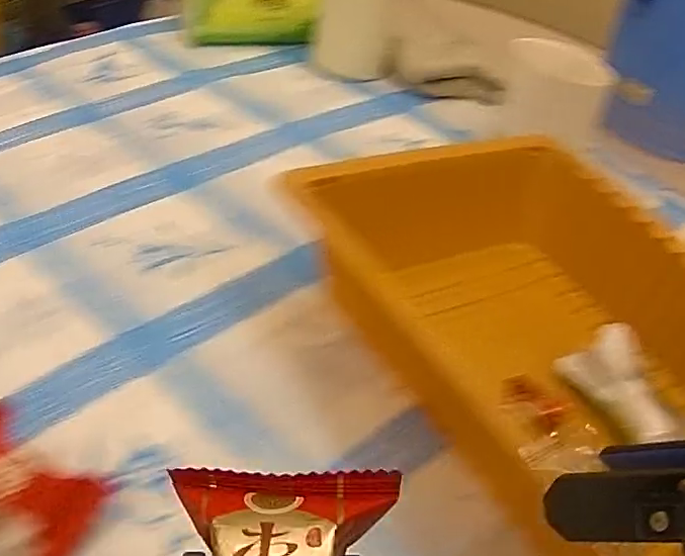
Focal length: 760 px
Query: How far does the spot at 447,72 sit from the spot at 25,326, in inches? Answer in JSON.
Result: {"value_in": 17.4}
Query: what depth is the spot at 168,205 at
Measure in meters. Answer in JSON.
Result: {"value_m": 0.456}
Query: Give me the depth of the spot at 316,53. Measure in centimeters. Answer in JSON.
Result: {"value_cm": 66.2}
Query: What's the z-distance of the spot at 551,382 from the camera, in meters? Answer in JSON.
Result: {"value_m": 0.393}
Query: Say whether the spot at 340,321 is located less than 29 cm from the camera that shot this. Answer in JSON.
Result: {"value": false}
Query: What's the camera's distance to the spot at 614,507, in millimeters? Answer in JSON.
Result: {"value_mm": 179}
